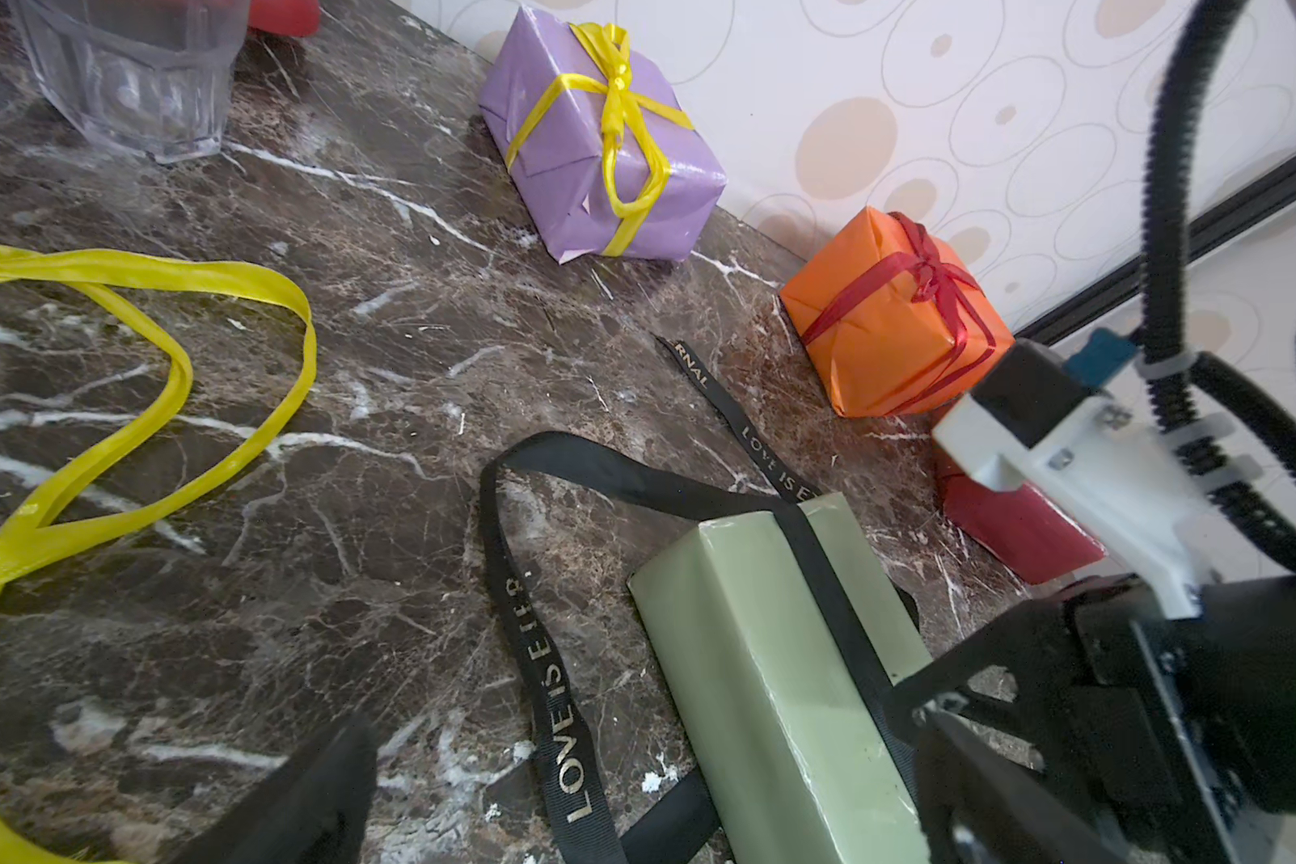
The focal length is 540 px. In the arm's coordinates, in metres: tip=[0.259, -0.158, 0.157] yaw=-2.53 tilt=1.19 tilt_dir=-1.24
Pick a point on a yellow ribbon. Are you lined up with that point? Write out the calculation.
Yellow ribbon: pixel (607, 43)
Spot straight below the gripper: (409, 809)
Offset right in the image ≈ 0.009 m
Offset up in the image ≈ 0.420 m
Image right, in the arm's axes = (cos(yaw), sin(yaw)) = (cos(-2.53), sin(-2.53)) = (-0.819, -0.574)
Image up, in the arm's axes = (-sin(yaw), cos(yaw)) = (0.574, -0.819)
Move = offset right × image right + offset up × image up = 0.009 × (-0.819, -0.574) + 0.420 × (0.574, -0.819) = (0.234, -0.349) m
New position = tip + move = (0.259, -0.158) + (0.234, -0.349) = (0.493, -0.507) m
Distance to move = √(0.234² + (-0.349)²) = 0.420 m
Lined up (within 0.02 m)? 0.420 ≥ 0.02, so no
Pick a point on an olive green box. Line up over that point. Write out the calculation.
Olive green box: pixel (817, 811)
Spot straight below the gripper: (409, 809)
Offset right in the image ≈ 0.138 m
Offset up in the image ≈ 0.000 m
Image right, in the arm's axes = (cos(yaw), sin(yaw)) = (cos(-2.53), sin(-2.53)) = (-0.819, -0.574)
Image up, in the arm's axes = (-sin(yaw), cos(yaw)) = (0.574, -0.819)
Move = offset right × image right + offset up × image up = 0.138 × (-0.819, -0.574) + 0.000 × (0.574, -0.819) = (-0.113, -0.079) m
New position = tip + move = (0.259, -0.158) + (-0.113, -0.079) = (0.146, -0.237) m
Distance to move = √((-0.113)² + (-0.079)²) = 0.138 m
Lined up before the move (within 0.02 m)? 0.138 ≥ 0.02, so no
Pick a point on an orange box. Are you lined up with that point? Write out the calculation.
Orange box: pixel (903, 332)
Spot straight below the gripper: (409, 809)
Offset right in the image ≈ 0.293 m
Offset up in the image ≈ 0.312 m
Image right, in the arm's axes = (cos(yaw), sin(yaw)) = (cos(-2.53), sin(-2.53)) = (-0.819, -0.574)
Image up, in the arm's axes = (-sin(yaw), cos(yaw)) = (0.574, -0.819)
Move = offset right × image right + offset up × image up = 0.293 × (-0.819, -0.574) + 0.312 × (0.574, -0.819) = (-0.061, -0.424) m
New position = tip + move = (0.259, -0.158) + (-0.061, -0.424) = (0.198, -0.582) m
Distance to move = √((-0.061)² + (-0.424)²) = 0.428 m
Lined up (within 0.02 m)? 0.428 ≥ 0.02, so no
